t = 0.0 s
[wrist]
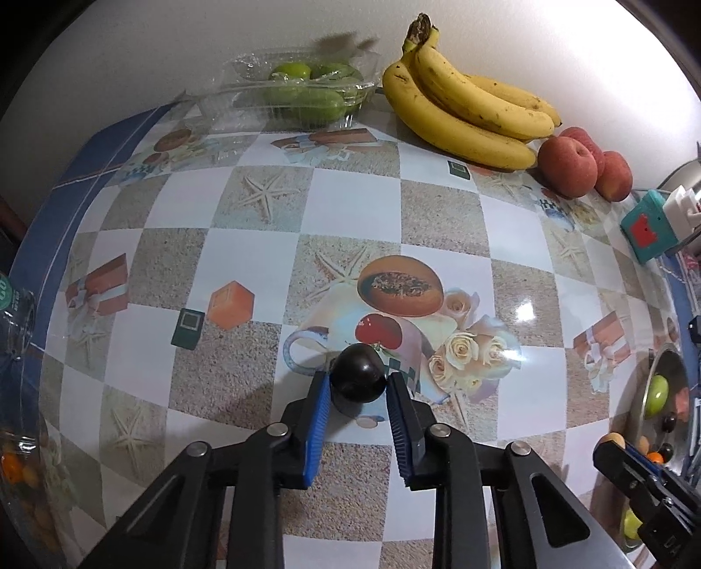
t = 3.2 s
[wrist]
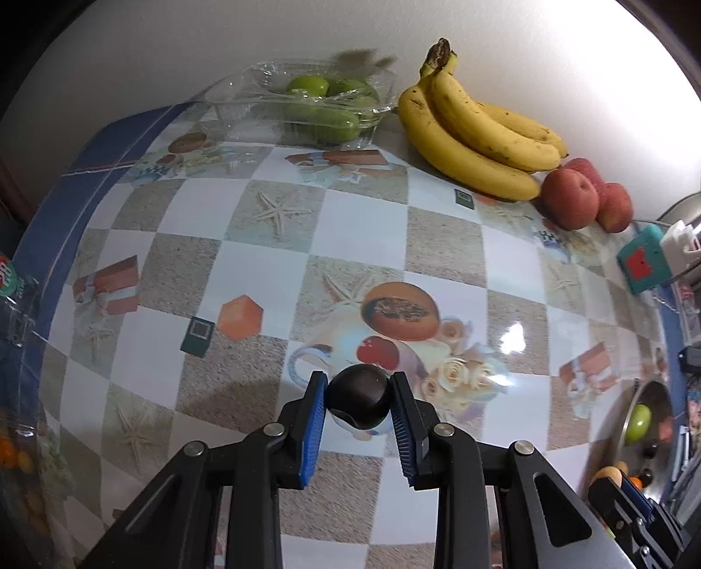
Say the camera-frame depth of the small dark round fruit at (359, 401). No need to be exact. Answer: 10cm
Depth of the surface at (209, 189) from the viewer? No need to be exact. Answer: 19cm
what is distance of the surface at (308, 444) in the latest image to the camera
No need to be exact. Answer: 7cm
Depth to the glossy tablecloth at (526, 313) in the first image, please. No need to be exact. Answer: 16cm
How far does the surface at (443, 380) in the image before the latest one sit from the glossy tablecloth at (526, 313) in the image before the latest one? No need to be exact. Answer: 8cm
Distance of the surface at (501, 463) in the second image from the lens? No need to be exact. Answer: 6cm
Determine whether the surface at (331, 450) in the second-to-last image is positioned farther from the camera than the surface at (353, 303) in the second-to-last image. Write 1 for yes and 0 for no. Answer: 0
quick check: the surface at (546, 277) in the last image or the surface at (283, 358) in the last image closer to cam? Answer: The surface at (283, 358) in the last image
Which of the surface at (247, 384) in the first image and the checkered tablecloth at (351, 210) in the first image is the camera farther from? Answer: The checkered tablecloth at (351, 210) in the first image
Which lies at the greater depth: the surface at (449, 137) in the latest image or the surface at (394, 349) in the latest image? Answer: The surface at (449, 137) in the latest image
